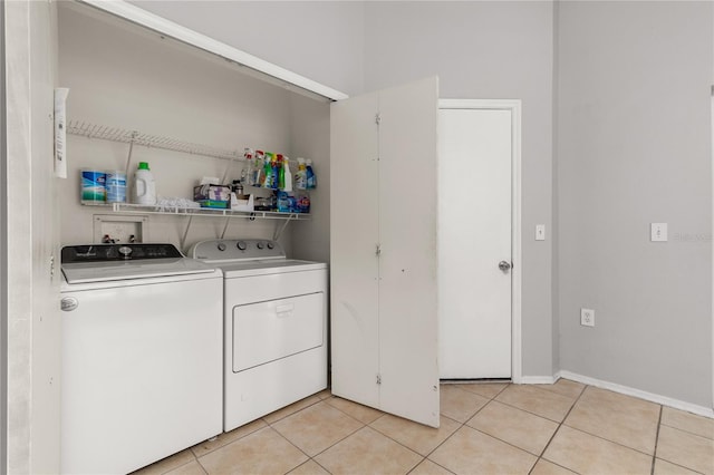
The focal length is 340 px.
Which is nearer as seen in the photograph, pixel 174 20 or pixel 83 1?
pixel 83 1

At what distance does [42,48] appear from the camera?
0.77 meters

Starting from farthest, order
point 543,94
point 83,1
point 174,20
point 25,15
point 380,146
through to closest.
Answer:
point 543,94, point 380,146, point 174,20, point 83,1, point 25,15

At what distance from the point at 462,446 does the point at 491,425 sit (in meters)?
0.32

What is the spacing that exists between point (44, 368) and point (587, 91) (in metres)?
3.32

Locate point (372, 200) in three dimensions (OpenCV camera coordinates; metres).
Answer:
(0.10, -0.24, 2.23)

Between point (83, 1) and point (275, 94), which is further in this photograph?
point (275, 94)

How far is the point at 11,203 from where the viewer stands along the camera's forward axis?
46cm

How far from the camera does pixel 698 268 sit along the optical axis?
7.20ft

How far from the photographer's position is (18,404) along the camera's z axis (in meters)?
0.45

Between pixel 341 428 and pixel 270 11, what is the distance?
2551 millimetres

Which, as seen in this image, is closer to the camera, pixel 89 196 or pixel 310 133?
pixel 89 196

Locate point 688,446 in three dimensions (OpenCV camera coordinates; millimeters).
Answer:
(1795, 1131, 1851)

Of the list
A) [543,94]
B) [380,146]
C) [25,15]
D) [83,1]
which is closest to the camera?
[25,15]

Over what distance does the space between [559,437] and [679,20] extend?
2730mm

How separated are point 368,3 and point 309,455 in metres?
3.20

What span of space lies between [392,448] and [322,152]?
212cm

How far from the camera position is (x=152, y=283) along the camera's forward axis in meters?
1.63

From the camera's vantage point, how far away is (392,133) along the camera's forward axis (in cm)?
213

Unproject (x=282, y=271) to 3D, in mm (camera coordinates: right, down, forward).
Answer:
(-473, 217, 2184)

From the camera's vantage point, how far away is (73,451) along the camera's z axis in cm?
142

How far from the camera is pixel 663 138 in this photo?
2.30 metres

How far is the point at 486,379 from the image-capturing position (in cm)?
269
